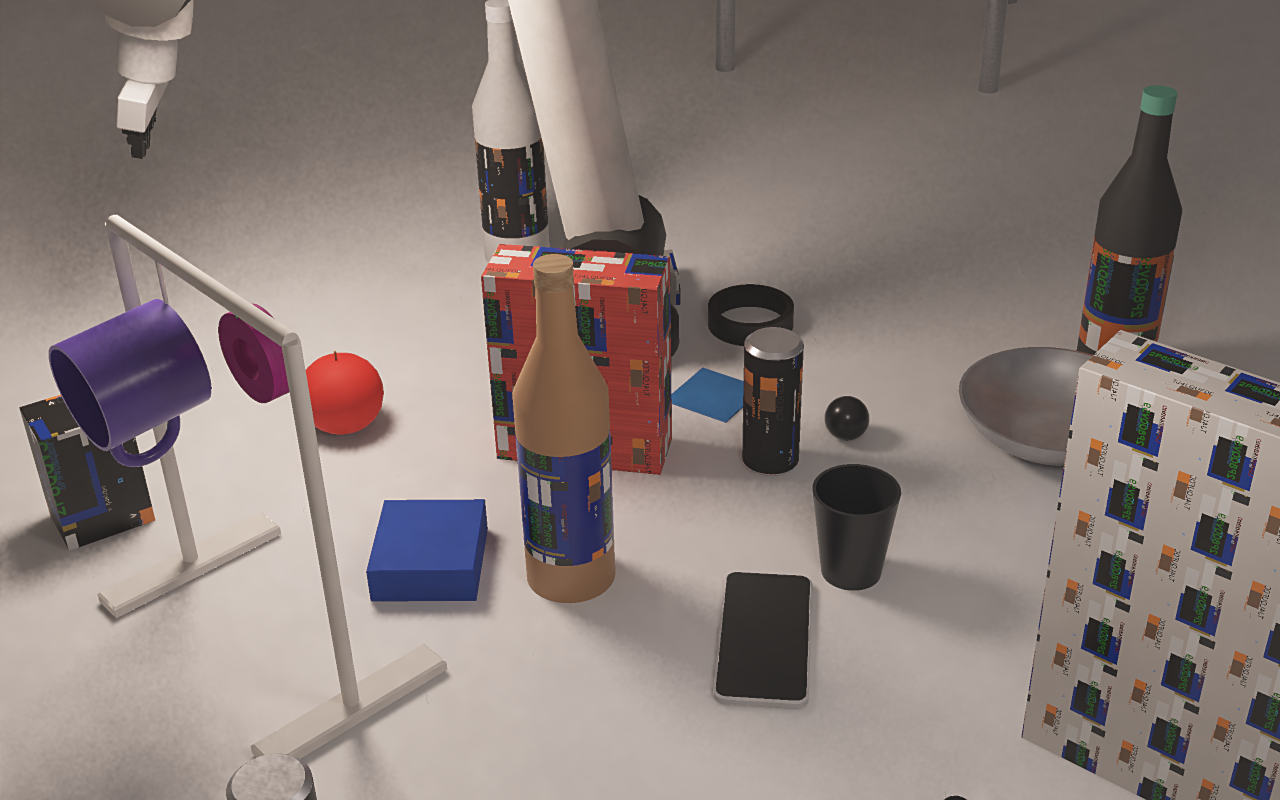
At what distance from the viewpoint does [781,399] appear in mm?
1401

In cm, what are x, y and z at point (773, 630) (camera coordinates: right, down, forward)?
(10.8, 18.6, 126.3)

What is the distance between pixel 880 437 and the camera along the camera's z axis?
1501 millimetres

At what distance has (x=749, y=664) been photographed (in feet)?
4.036

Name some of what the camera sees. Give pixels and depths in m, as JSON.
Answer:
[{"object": "bottle", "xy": [1135, 235], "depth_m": 1.465}]

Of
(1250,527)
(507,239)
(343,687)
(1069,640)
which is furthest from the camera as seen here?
(507,239)

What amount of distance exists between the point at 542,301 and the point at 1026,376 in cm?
58.5

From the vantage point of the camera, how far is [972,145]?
2.055 meters

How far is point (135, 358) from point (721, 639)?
499 mm

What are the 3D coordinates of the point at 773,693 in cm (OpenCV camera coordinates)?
(10.3, 22.5, 120.3)

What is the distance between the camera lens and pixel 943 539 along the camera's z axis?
1369mm

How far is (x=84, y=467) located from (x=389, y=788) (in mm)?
427

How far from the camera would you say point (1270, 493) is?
0.942 metres

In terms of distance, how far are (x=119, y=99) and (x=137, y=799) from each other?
2.222 ft

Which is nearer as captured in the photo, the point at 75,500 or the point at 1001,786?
the point at 1001,786

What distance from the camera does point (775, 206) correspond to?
1918 millimetres

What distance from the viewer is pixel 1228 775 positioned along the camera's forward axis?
41.66 inches

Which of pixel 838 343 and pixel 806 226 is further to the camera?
pixel 806 226
